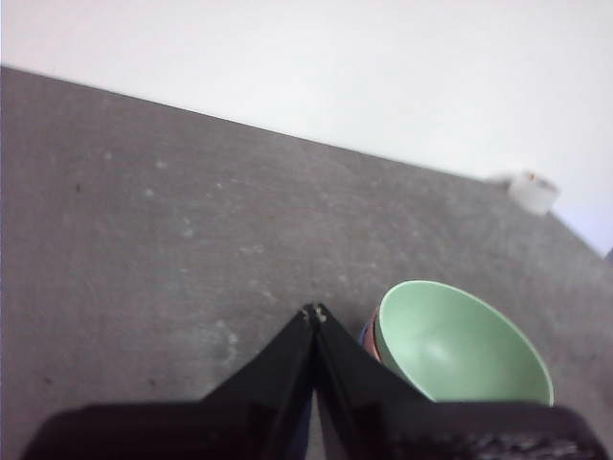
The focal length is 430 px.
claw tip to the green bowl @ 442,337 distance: 33.6 cm
